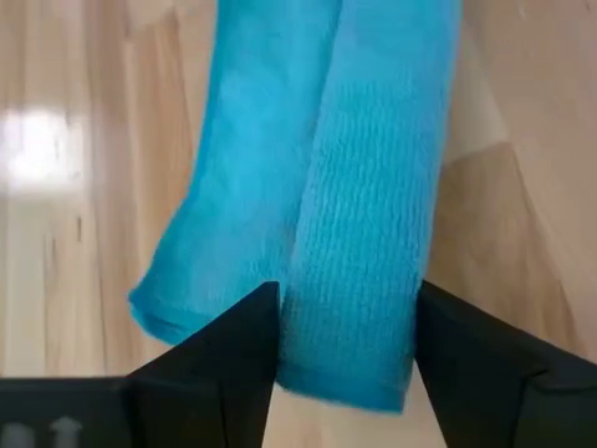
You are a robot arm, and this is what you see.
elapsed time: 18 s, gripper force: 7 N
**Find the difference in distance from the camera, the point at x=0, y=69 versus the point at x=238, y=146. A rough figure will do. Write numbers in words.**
One hundred fifty-six millimetres.

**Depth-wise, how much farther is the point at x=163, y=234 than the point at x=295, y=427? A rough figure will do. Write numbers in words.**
Thirty-eight millimetres.

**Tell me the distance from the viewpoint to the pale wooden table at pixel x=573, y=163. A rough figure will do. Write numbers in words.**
One hundred twenty-two millimetres.

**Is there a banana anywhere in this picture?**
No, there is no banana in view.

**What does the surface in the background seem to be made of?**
It seems to be made of light-coloured wood.

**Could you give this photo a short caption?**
A robot gripper holds a folded blue cloth over a wooden surface.

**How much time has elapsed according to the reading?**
The elapsed time is 18 s.

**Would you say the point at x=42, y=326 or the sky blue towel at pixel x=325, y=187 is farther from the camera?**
The point at x=42, y=326.

